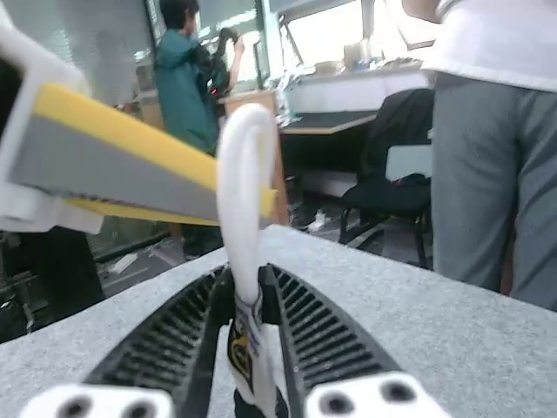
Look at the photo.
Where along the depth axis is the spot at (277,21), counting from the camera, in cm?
~269.5 cm
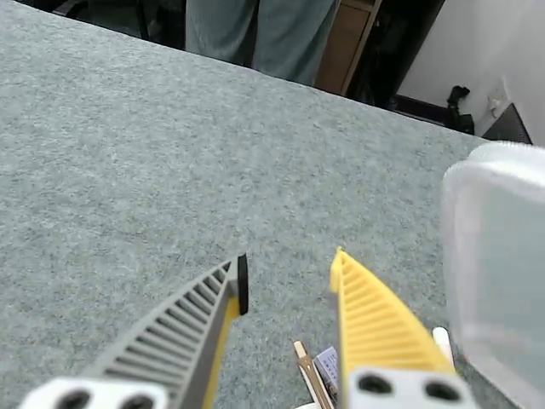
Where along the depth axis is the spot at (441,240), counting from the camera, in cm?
~37.3 cm
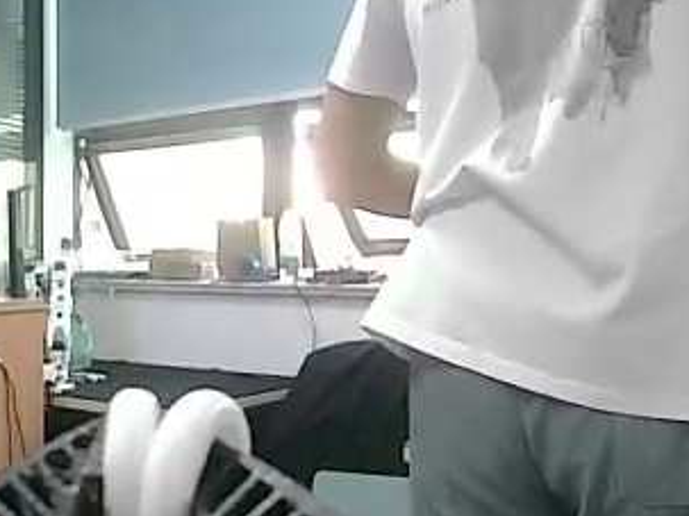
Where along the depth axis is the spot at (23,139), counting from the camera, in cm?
~316.3 cm
